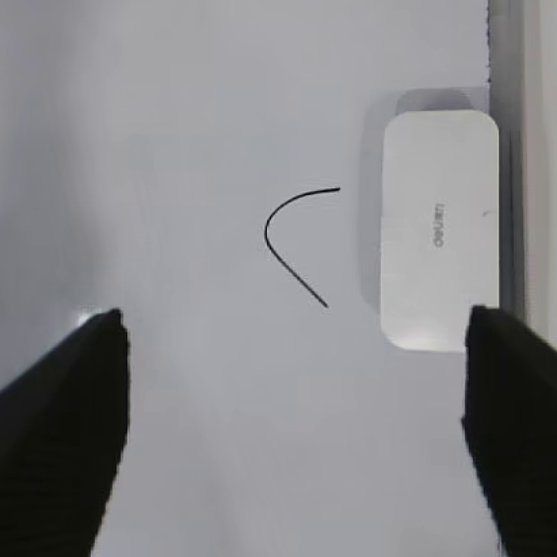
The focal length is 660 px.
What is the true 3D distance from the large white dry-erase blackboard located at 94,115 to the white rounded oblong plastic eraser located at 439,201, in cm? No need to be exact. 24 centimeters
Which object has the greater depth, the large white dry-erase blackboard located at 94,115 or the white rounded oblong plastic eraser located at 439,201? The large white dry-erase blackboard
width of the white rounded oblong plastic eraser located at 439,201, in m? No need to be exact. 0.06 meters
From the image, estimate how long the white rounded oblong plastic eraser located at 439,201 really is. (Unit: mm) 129 millimeters
